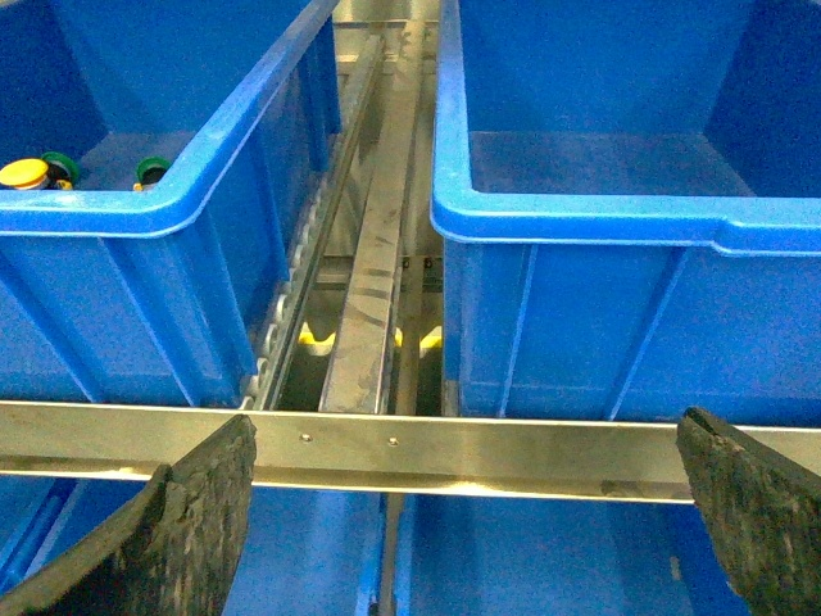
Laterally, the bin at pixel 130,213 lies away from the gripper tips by 0.128 meters to the left.
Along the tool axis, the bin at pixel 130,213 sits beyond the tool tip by 0.134 meters.
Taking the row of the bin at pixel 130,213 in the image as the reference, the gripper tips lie below it.
